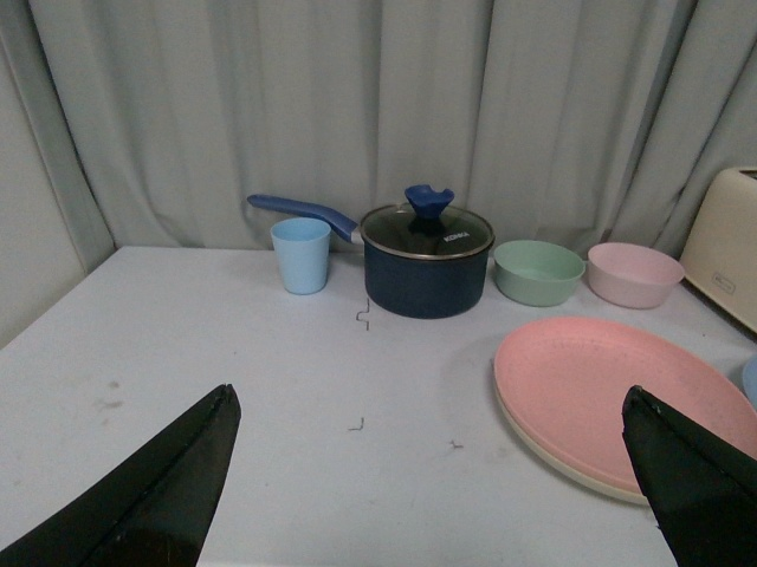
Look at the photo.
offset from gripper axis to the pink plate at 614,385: 23.0 centimeters to the right and 25.1 centimeters down
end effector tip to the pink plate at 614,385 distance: 44.4 centimeters
